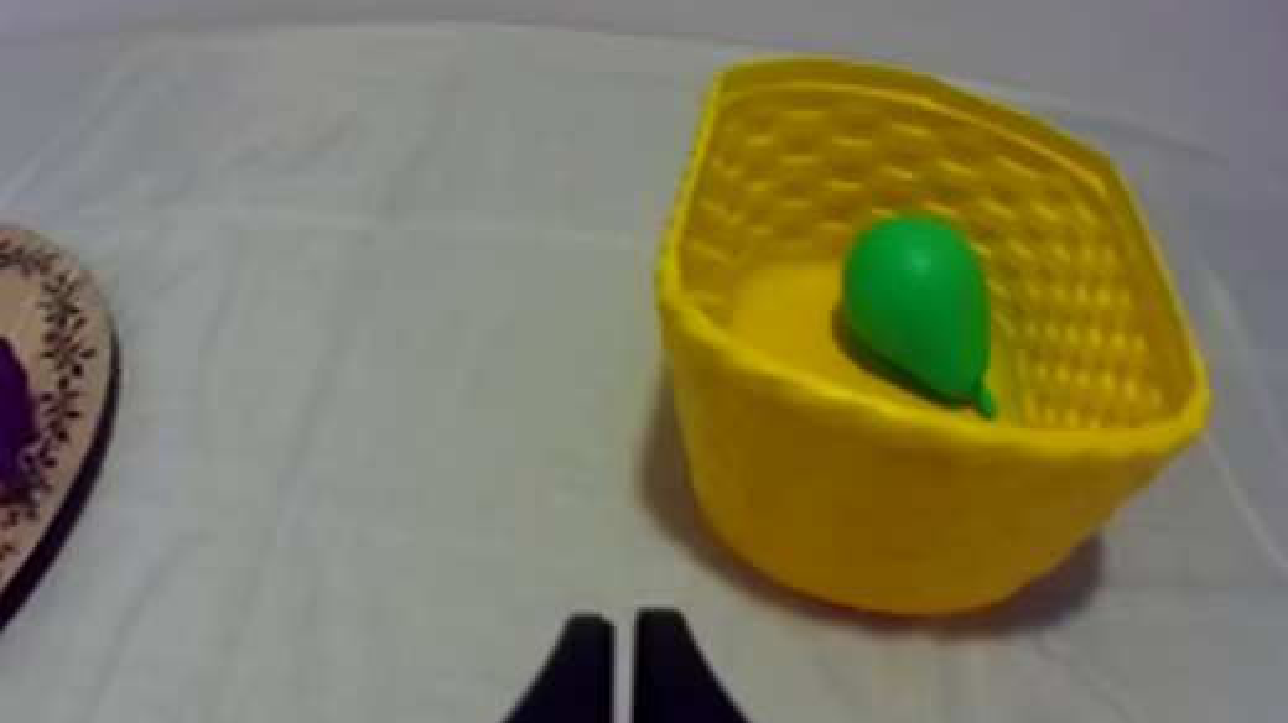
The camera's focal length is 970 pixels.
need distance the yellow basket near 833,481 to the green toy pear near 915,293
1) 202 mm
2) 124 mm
2
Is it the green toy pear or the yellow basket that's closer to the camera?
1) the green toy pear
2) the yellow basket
2
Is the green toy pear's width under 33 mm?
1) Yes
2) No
2
